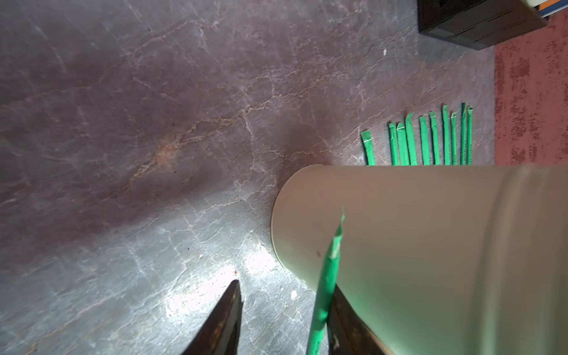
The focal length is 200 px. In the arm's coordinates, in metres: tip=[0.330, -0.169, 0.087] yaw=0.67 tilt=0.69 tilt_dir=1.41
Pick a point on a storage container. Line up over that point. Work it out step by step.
Storage container: at (429, 245)
Spot straight below the gripper: (232, 242)
Offset right in the picture ≈ 0.040 m
Offset up in the picture ≈ 0.026 m
Picture right, in the arm's axes = (cos(yaw), sin(yaw)) = (cos(0.67), sin(0.67)) = (0.784, 0.621)
Picture up, in the arm's axes = (-sin(yaw), cos(yaw)) = (-0.621, 0.784)
Move = offset right · picture right + offset up · picture up = 0.040 · (0.784, 0.621) + 0.026 · (-0.621, 0.784) = (0.015, 0.045) m
Goal = tip + move = (0.330, -0.169) + (0.015, 0.045) = (0.345, -0.124) m
Length of the move = √(0.015² + 0.045²) = 0.047 m
Already lined up (within 0.02 m)? 0.047 ≥ 0.02, so no
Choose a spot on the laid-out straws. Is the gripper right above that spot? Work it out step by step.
Laid-out straws: at (423, 141)
Spot straight below the gripper: (232, 242)
Offset right in the picture ≈ 0.303 m
Offset up in the picture ≈ 0.096 m
Picture right, in the arm's axes = (cos(yaw), sin(yaw)) = (cos(0.67), sin(0.67)) = (0.784, 0.621)
Picture up, in the arm's axes = (-sin(yaw), cos(yaw)) = (-0.621, 0.784)
Move = offset right · picture right + offset up · picture up = 0.303 · (0.784, 0.621) + 0.096 · (-0.621, 0.784) = (0.178, 0.263) m
Goal = tip + move = (0.330, -0.169) + (0.178, 0.263) = (0.508, 0.094) m
Length of the move = √(0.178² + 0.263²) = 0.318 m
Lined up (within 0.02 m)? 0.318 ≥ 0.02, so no
